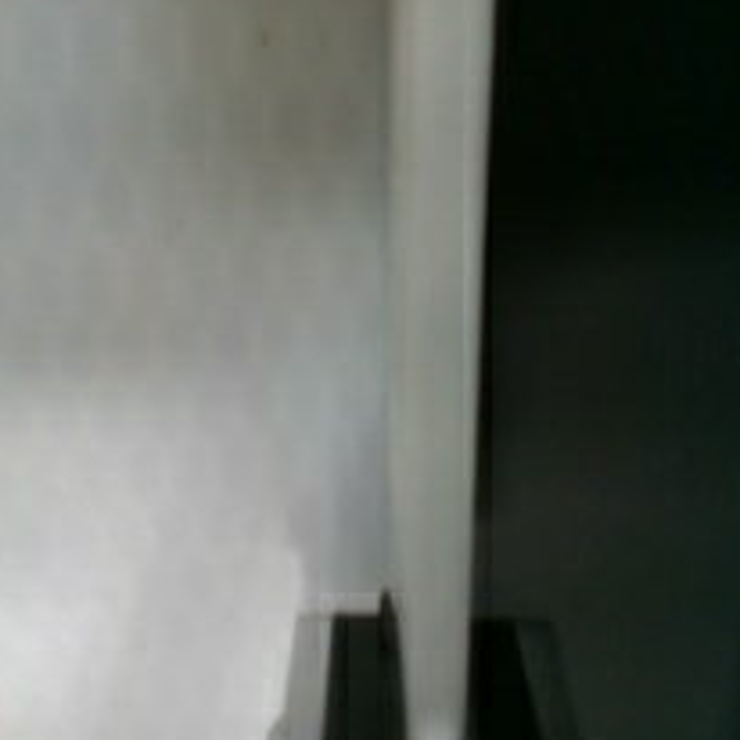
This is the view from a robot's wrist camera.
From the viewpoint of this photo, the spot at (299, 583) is 15 centimetres away.
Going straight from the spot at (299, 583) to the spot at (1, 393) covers 7 centimetres.
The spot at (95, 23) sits 12 centimetres from the camera.
